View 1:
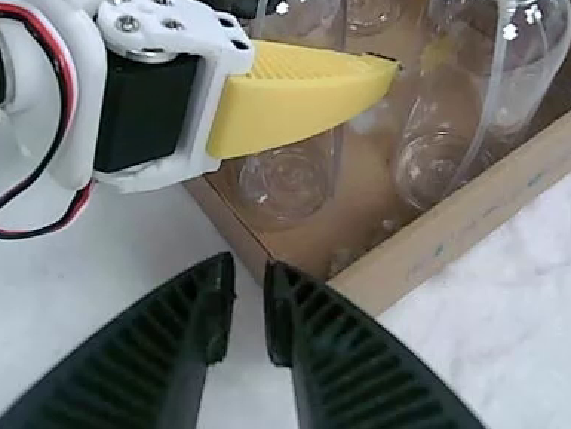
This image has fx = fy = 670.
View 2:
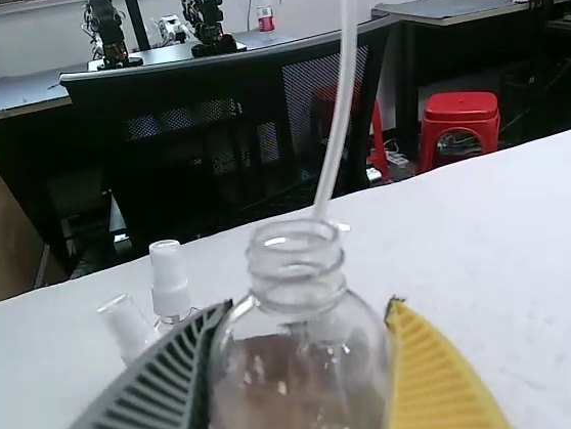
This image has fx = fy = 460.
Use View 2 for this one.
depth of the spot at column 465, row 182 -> 510 millimetres
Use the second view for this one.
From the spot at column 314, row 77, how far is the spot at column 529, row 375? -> 457 millimetres
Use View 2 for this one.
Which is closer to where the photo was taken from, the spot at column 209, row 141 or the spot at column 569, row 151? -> The spot at column 569, row 151
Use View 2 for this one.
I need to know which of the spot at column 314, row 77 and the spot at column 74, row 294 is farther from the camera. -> The spot at column 314, row 77
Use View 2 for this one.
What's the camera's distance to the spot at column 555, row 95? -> 1907 millimetres
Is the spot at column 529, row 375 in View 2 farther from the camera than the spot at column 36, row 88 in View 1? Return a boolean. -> True
